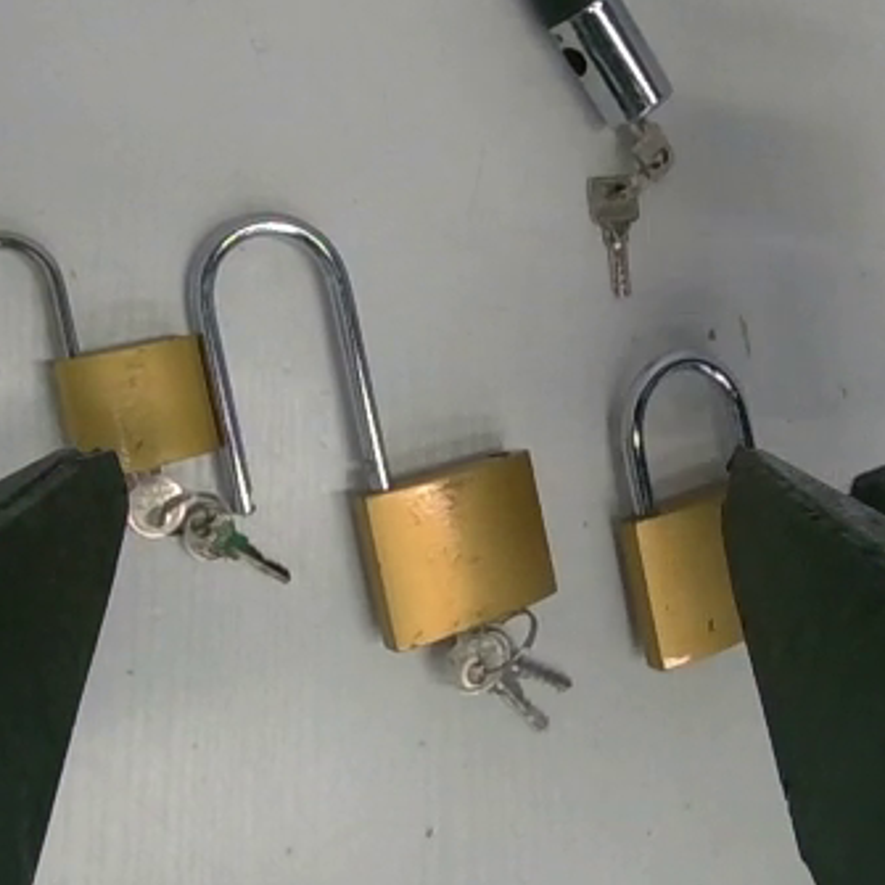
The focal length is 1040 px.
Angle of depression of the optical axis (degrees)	60°
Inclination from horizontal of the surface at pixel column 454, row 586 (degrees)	7°
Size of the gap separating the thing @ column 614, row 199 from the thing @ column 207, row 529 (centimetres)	14.4 centimeters
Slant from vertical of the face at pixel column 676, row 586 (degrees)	84°
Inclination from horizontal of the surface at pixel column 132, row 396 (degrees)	2°
